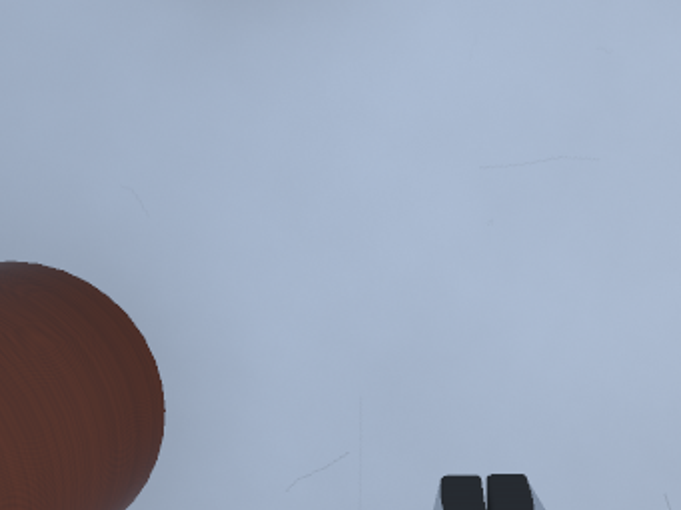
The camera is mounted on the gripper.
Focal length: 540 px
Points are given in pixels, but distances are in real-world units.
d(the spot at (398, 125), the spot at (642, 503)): 13.8 centimetres
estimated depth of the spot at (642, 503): 15.8 centimetres
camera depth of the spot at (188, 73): 16.9 centimetres
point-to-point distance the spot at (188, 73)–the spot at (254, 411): 10.4 centimetres
